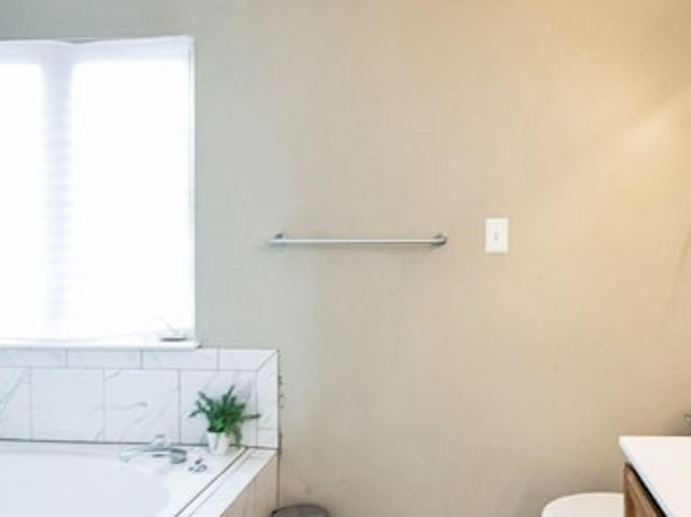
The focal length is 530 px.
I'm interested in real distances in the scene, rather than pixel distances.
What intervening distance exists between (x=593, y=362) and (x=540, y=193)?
0.68m

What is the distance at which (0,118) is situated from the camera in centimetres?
238

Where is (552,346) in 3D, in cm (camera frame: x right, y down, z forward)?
(79, 34, 194)

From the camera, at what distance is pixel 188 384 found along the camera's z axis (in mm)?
2271

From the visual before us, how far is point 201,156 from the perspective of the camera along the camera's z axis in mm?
2221

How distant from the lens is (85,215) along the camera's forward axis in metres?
2.31

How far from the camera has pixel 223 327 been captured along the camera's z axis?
7.34ft

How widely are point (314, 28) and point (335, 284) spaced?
101cm

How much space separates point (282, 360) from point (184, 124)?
1021 mm

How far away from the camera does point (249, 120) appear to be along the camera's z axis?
217 cm

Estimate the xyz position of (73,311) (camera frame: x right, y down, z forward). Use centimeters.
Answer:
(-106, 21, 235)

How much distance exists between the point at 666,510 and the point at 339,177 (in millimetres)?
1531

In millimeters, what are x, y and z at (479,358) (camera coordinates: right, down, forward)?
(525, 386, 2009)

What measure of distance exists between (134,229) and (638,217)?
1967 millimetres

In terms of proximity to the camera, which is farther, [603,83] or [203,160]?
[203,160]

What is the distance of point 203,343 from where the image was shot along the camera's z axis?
2260 mm

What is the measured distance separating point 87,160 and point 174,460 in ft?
4.01

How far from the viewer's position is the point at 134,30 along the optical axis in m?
2.27

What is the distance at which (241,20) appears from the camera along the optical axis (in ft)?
7.11

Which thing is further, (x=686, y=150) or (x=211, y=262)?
(x=211, y=262)
